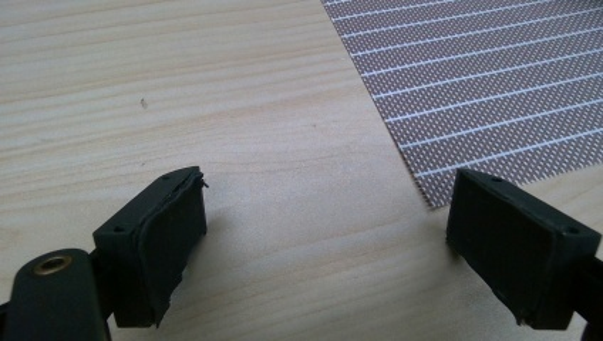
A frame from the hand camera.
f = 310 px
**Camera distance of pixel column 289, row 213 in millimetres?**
about 103 millimetres

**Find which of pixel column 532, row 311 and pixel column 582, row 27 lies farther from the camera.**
pixel column 582, row 27

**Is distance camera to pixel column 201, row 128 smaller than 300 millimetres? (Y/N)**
Y

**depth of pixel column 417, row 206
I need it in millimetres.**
about 104 millimetres

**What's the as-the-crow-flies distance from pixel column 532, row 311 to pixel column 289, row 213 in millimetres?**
about 67 millimetres

